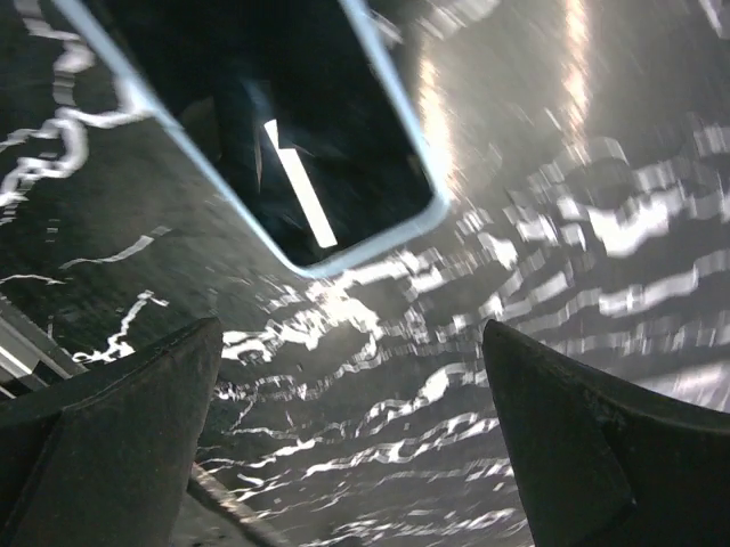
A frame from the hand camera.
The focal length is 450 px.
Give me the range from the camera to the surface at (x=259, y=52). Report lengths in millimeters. Roughly 150 mm from the viewpoint.
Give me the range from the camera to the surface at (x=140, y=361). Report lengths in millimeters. Roughly 102 mm from the viewpoint.
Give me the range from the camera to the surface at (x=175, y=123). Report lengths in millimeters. Roughly 164 mm from the viewpoint.
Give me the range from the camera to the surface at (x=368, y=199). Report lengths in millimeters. Roughly 184 mm from the viewpoint.
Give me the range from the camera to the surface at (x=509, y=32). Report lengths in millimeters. Roughly 156 mm from the viewpoint.
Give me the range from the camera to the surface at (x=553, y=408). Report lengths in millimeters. Roughly 98 mm from the viewpoint.
